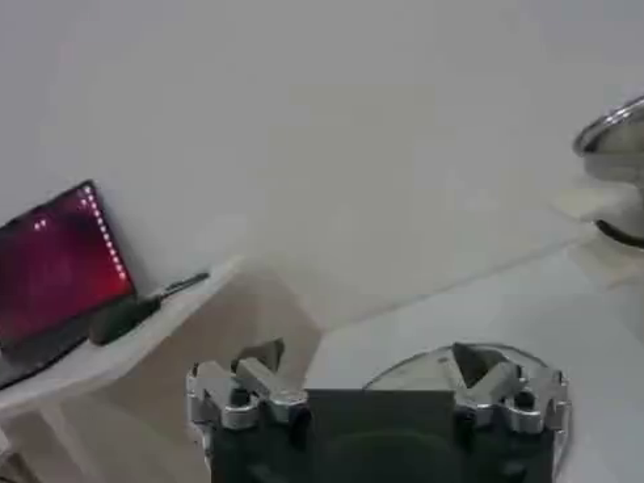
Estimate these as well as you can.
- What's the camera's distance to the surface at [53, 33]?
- About 0.863 m.
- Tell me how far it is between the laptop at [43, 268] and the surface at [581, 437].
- Straight line: 1.039 m.
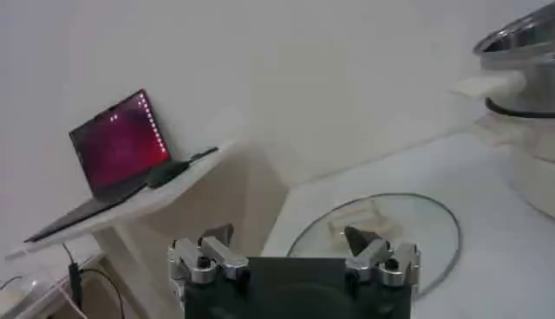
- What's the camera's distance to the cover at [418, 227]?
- About 0.439 m.
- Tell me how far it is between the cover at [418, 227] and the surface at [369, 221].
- Straight line: 0.075 m.
